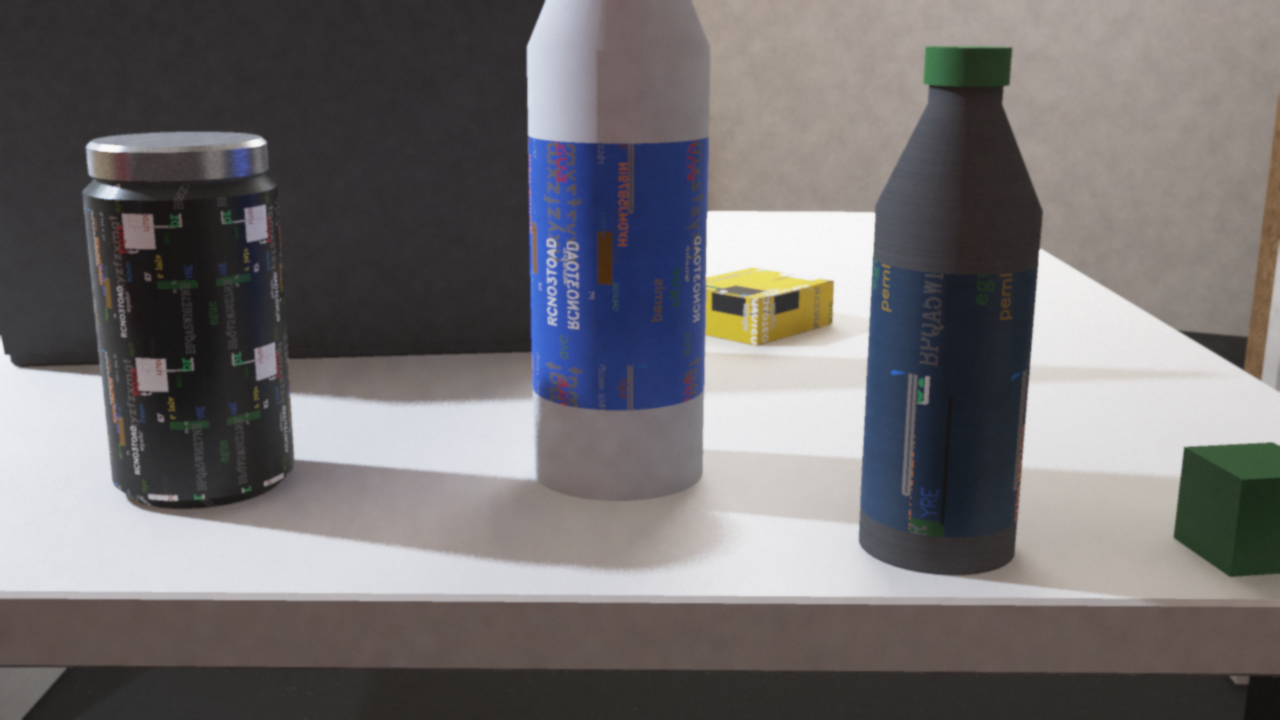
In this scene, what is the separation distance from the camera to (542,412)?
0.569 meters

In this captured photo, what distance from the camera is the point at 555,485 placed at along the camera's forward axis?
22.44 inches

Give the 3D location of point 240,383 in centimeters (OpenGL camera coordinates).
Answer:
(-16.3, -1.0, -54.0)

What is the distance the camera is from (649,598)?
469mm

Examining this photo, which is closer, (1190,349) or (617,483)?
(617,483)

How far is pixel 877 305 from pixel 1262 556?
0.170 meters

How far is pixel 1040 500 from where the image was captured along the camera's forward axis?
0.563m

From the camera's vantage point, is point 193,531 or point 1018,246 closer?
point 1018,246

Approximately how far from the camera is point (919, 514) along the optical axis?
484mm

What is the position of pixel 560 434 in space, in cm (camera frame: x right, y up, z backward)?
(-3.4, -3.2, -56.2)

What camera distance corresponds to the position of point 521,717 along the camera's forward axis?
170.8 cm

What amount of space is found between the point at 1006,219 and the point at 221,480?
1.069ft

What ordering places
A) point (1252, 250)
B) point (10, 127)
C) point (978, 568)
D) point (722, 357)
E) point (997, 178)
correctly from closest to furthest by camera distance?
point (997, 178)
point (978, 568)
point (10, 127)
point (722, 357)
point (1252, 250)

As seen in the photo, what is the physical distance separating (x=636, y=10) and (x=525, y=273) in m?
0.285

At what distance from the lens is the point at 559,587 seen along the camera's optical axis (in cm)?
47.6

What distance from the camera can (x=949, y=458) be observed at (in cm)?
47.6

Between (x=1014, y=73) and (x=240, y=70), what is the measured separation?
11.373 ft
